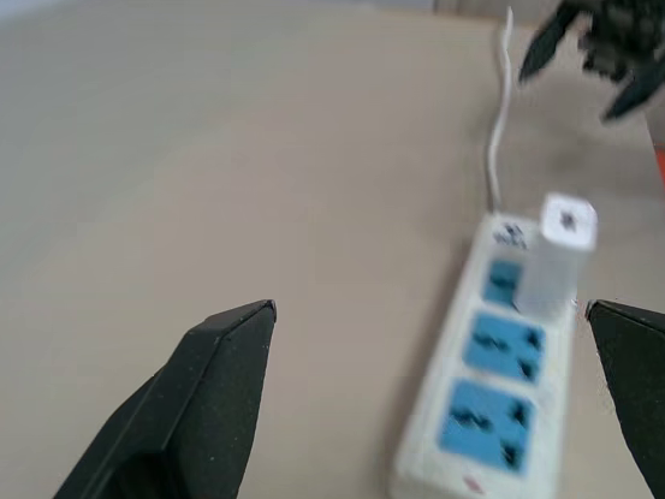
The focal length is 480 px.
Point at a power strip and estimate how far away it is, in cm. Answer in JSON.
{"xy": [479, 451], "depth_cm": 18.9}
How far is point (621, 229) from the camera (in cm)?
34.7
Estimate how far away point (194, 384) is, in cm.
6.6
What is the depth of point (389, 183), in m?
0.39
